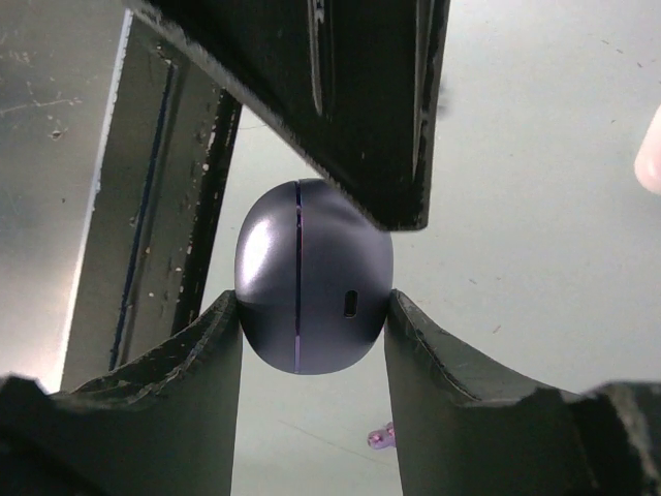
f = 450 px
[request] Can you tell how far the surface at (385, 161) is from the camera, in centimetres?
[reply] 10.0
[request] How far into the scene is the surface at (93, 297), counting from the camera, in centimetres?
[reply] 42.8
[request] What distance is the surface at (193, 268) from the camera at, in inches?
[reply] 15.8
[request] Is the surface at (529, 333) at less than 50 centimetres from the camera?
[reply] Yes
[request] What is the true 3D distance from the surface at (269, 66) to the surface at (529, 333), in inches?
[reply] 11.3
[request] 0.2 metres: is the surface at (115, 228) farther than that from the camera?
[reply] Yes
